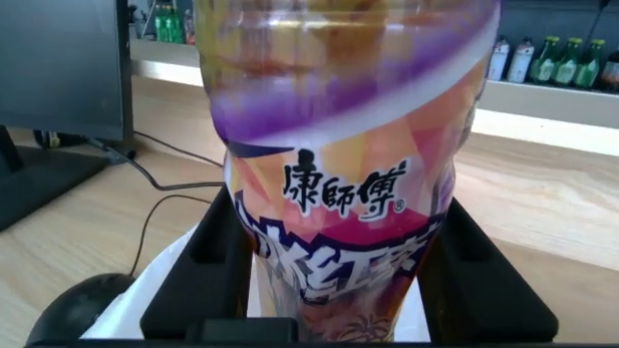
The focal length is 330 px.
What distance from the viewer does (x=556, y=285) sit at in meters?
0.34

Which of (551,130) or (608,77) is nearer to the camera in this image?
(551,130)

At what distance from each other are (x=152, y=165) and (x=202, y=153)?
80 millimetres

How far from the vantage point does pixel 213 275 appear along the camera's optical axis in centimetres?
7.7

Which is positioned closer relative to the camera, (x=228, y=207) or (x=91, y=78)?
(x=228, y=207)

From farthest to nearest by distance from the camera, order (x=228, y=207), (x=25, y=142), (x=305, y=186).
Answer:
(x=25, y=142), (x=228, y=207), (x=305, y=186)

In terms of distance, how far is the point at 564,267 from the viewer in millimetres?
371

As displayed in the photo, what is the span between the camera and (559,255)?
15.22 inches

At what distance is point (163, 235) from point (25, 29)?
26.0 centimetres

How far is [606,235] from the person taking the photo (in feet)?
1.19

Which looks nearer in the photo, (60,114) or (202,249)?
(202,249)

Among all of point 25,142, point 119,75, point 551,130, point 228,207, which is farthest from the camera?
point 25,142

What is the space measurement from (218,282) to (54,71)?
0.39 m

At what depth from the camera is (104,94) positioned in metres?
0.34

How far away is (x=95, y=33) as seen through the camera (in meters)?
0.33

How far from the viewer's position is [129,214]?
41.1 cm

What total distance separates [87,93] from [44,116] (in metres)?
0.07

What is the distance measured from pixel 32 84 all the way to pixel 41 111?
0.03 m

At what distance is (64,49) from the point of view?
33.7 cm

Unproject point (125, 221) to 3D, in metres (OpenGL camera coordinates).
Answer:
(-0.224, -0.058, -0.399)

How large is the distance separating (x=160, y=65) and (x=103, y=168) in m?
0.24

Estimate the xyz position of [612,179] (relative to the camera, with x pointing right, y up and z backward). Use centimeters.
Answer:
(30.8, -0.5, -33.7)

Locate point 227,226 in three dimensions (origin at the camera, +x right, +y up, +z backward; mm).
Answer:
(-23, -15, -94)
